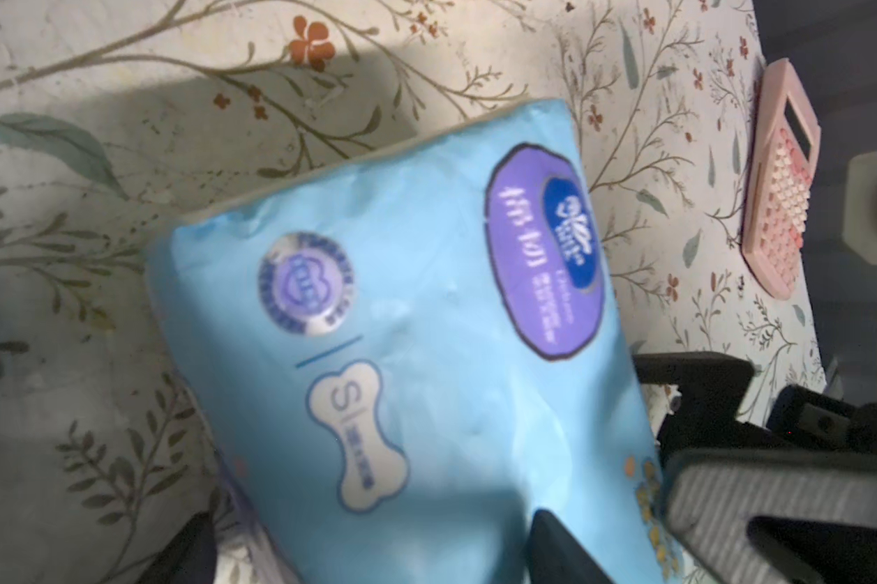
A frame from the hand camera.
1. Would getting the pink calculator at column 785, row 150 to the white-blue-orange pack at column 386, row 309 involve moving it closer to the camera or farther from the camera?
closer
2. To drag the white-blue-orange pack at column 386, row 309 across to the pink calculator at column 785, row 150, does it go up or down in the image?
up
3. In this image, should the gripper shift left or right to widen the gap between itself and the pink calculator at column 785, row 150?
left
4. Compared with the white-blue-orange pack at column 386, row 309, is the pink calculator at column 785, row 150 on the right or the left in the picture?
right
